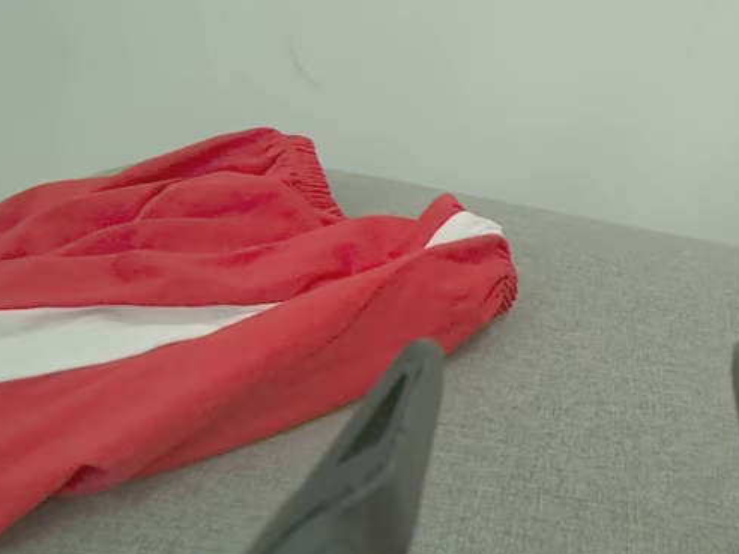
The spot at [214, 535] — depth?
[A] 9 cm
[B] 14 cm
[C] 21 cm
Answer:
[C] 21 cm
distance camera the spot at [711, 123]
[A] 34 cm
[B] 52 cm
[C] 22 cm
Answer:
[B] 52 cm
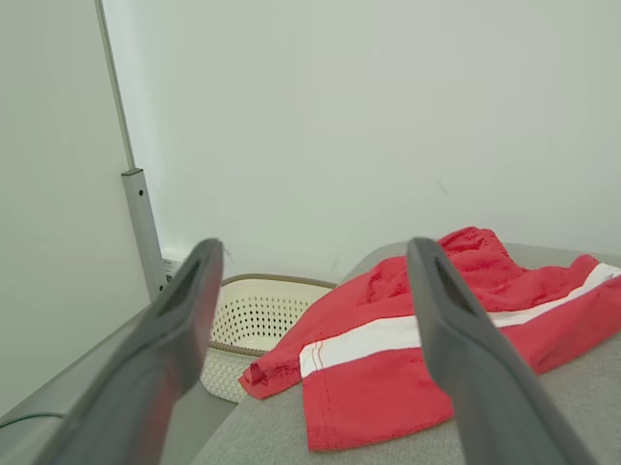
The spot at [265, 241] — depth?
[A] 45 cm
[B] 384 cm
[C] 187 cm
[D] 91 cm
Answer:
[D] 91 cm
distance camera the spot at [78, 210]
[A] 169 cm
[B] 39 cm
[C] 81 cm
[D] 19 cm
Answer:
[C] 81 cm
